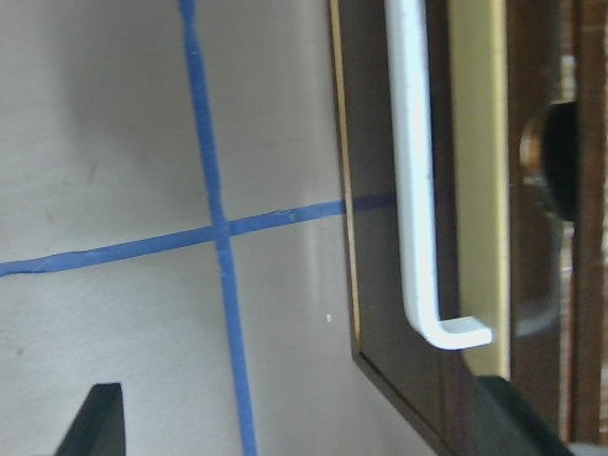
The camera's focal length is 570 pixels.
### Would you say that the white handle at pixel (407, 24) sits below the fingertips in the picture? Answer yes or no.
No

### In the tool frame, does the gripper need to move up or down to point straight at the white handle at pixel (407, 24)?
Up

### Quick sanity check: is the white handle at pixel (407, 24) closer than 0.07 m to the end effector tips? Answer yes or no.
No

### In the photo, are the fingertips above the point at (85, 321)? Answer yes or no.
No

